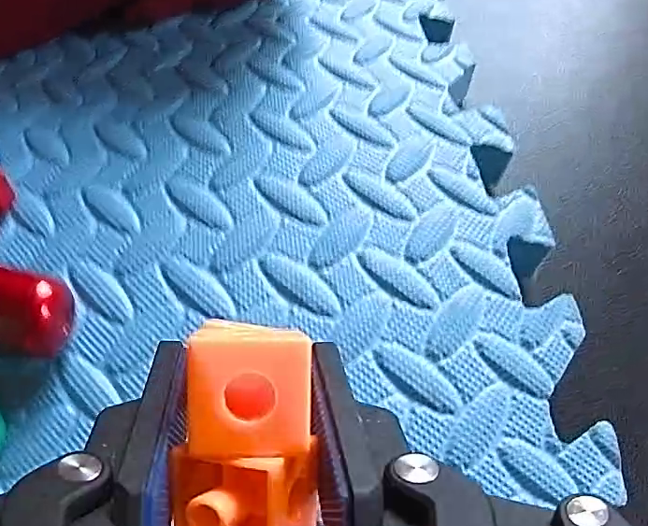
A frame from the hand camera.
Depth of the spot at pixel (492, 405) from the viewer?
[A] 7.0 cm
[B] 4.6 cm
[C] 16.1 cm
[D] 10.6 cm
[C]
Depth of the spot at pixel (513, 254) from the viewer?
[A] 19.3 cm
[B] 9.0 cm
[A]
Depth of the spot at pixel (232, 33) from the viewer?
[A] 15.2 cm
[B] 25.3 cm
[B]
Depth of the spot at pixel (567, 63) from the viewer?
[A] 27.7 cm
[B] 4.8 cm
[C] 8.6 cm
[D] 15.5 cm
[A]
Depth of the spot at pixel (455, 9) from the viewer?
[A] 53.5 cm
[B] 30.5 cm
[B]
Depth of the spot at pixel (338, 106) from the viewer?
[A] 14.9 cm
[B] 22.8 cm
[C] 53.7 cm
[D] 35.0 cm
[B]
Give me the depth of the spot at pixel (218, 75).
[A] 48.2 cm
[B] 201.1 cm
[C] 23.6 cm
[D] 98.5 cm
[C]
Please estimate how far the spot at pixel (567, 63) lies from the spot at pixel (492, 405).
[A] 9.5 cm
[B] 13.9 cm
[C] 20.3 cm
[D] 29.8 cm
[C]
